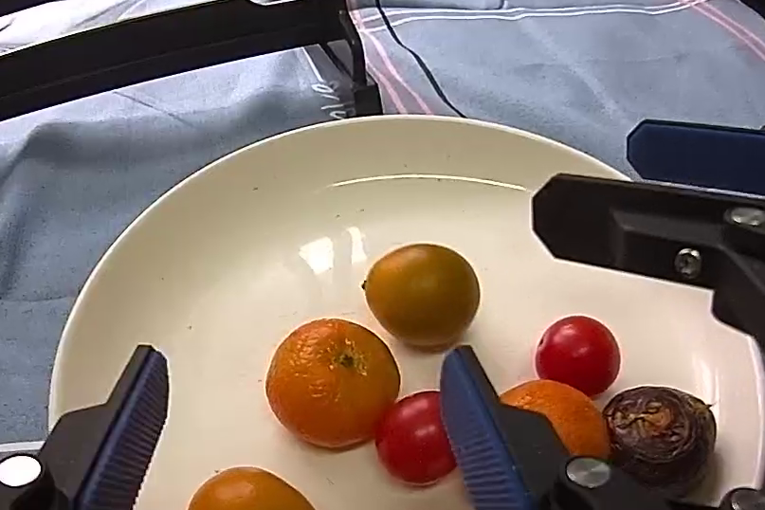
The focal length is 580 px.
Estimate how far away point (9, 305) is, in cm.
25.0
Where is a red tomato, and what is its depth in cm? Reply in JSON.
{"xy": [576, 350], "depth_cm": 17.8}
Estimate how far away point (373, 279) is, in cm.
21.0
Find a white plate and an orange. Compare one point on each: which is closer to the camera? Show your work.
White plate: at (271, 238), depth: about 26.0 cm
Orange: at (335, 379), depth: about 17.3 cm
Comparison: 17.3 < 26.0
Closer: orange
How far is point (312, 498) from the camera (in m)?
0.174
